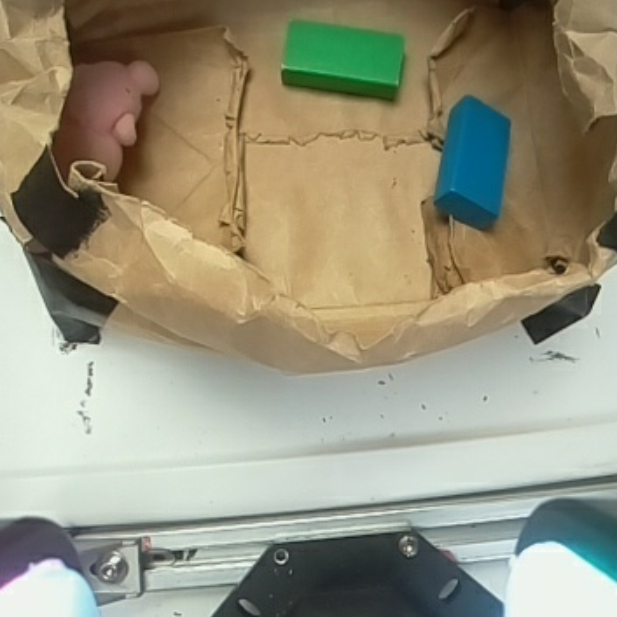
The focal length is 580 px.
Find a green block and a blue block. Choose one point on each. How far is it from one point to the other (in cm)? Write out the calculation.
Green block: at (336, 58), depth ≈ 29.3 cm
Blue block: at (476, 145), depth ≈ 27.7 cm
Gap across the image ≈ 8.4 cm
Depth gap = 29.3 - 27.7 = 1.6 cm
Total distance = √(gap across the image² + depth gap²) = √(8.4² + 1.6²) = 8.6 cm
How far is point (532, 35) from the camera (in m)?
0.297
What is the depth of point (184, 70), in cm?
30.6
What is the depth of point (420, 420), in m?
0.289
